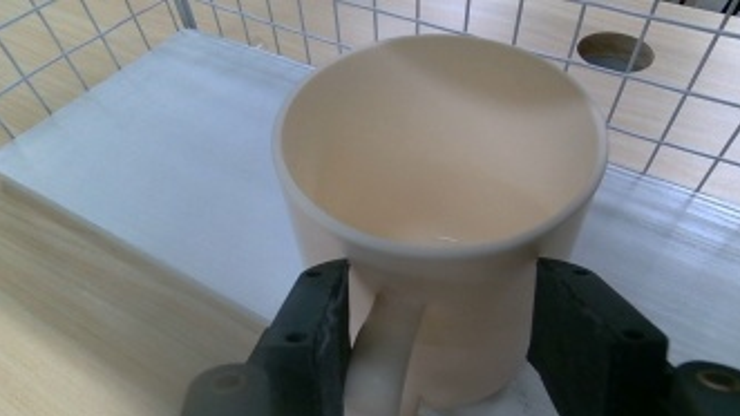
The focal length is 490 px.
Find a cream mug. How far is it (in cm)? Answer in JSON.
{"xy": [441, 142], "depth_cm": 19.1}
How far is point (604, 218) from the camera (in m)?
0.220
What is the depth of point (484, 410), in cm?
16.9
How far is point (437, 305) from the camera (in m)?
0.107
